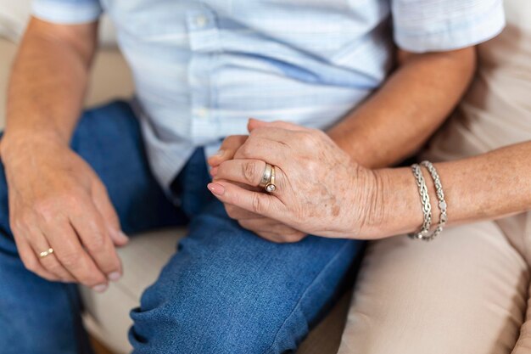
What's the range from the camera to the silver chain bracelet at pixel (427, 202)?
Depth: 649 mm.
